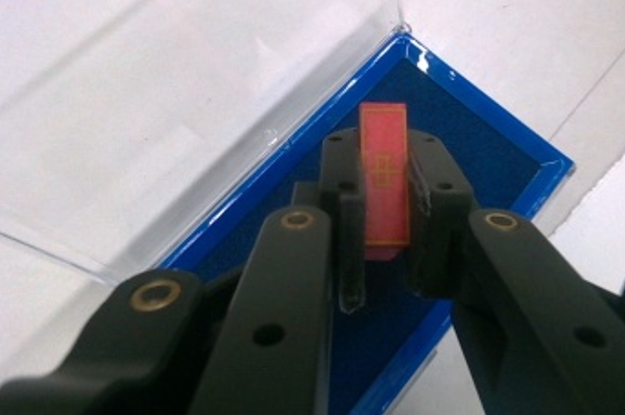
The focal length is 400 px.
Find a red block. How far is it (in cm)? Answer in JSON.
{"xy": [383, 115], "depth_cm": 10.5}
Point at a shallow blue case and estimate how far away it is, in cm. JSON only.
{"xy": [514, 168], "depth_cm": 14.3}
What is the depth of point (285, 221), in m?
0.080
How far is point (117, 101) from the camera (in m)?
0.156
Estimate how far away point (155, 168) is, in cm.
15.0
